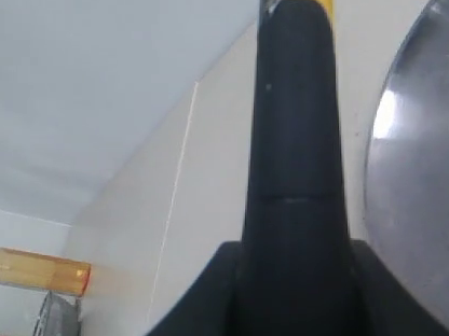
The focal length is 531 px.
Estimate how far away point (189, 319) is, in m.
0.083
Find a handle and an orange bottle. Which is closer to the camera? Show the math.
Handle: at (296, 109), depth: about 9.3 cm
Orange bottle: at (30, 273), depth: about 126.5 cm
Depths: 9.3 < 126.5
Closer to the camera: handle
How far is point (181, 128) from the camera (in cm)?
81.2
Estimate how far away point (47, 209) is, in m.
1.772
